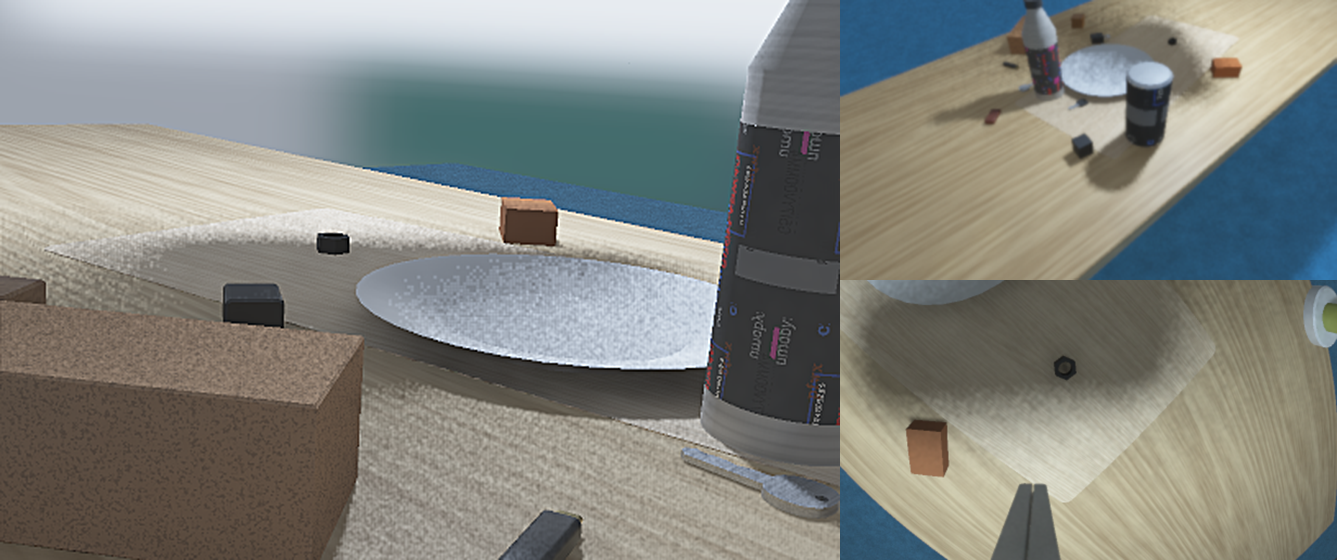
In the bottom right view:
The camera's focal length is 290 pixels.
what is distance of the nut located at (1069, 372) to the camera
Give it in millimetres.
Looks like 264 millimetres.

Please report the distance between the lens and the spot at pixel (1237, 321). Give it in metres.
Roughly 0.288 metres.

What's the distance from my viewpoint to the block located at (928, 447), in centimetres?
Close to 24.2 centimetres.

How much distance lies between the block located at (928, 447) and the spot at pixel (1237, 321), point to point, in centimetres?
About 35.9 centimetres apart.

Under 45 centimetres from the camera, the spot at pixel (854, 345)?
Yes

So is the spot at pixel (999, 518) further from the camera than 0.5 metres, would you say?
No

